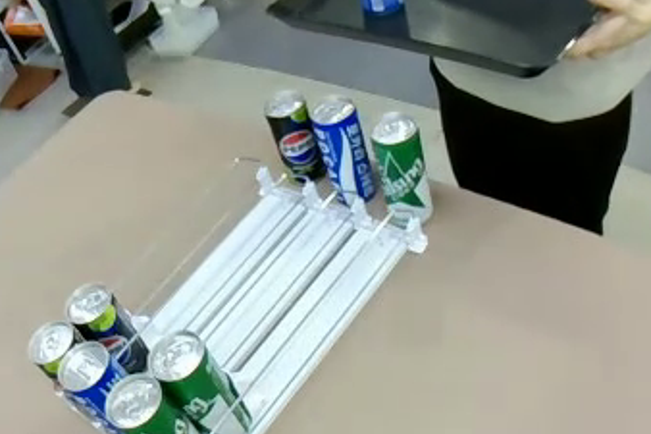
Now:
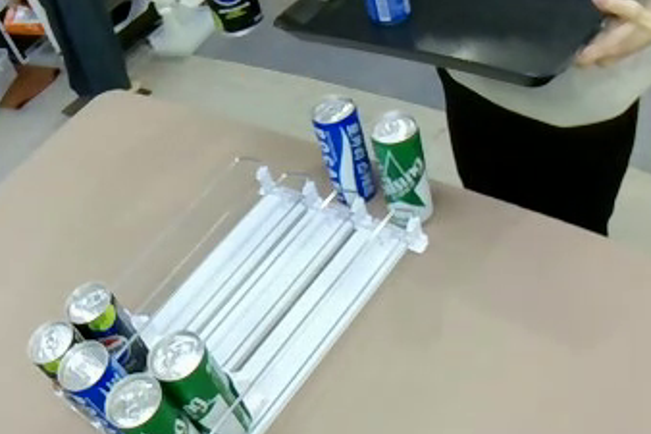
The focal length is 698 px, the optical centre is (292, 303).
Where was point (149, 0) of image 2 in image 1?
[149, 1]
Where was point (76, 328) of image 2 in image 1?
[76, 329]
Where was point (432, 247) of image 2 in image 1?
[431, 248]
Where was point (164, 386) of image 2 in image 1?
[164, 387]
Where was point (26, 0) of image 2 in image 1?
[26, 1]
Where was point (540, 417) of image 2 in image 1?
[539, 417]
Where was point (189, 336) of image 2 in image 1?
[189, 336]
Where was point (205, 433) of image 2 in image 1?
[205, 433]
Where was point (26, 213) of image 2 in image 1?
[26, 213]
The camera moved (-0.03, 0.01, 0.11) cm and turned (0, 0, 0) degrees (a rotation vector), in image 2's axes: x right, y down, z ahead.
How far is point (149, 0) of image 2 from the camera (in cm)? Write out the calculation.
Match in image 1: (149, 1)
Lens distortion: too large to triangulate
Estimated depth: about 311.2 cm
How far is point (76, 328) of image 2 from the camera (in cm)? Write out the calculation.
Match in image 1: (76, 329)
Lens distortion: too large to triangulate
Estimated depth: about 67.8 cm
